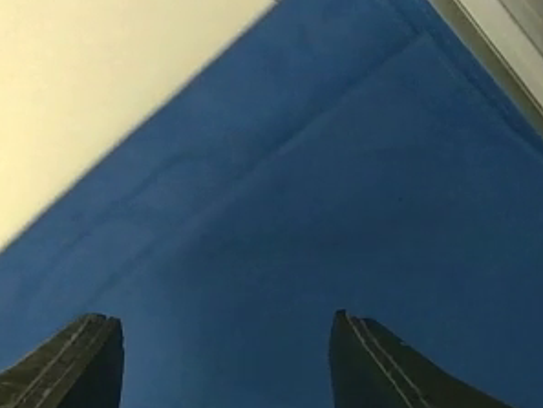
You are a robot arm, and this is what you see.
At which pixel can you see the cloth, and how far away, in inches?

<379, 214>, 7.5in

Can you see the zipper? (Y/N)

N.

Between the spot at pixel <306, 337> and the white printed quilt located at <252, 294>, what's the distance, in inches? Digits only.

White printed quilt not found.

